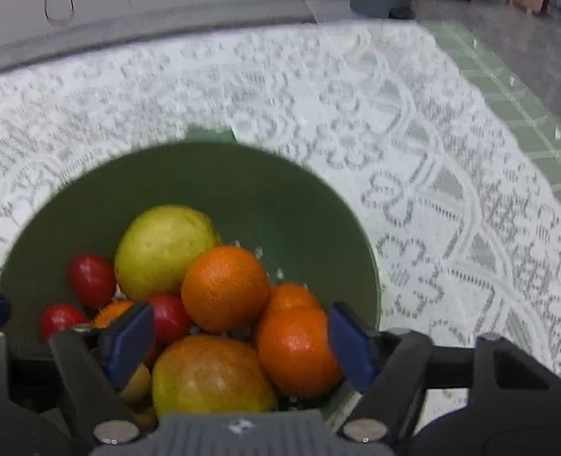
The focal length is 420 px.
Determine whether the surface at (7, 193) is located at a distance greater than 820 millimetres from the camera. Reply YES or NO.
NO

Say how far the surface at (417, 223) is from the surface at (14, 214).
338 millimetres

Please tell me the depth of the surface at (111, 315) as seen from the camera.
226 millimetres

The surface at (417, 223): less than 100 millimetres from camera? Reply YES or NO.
NO

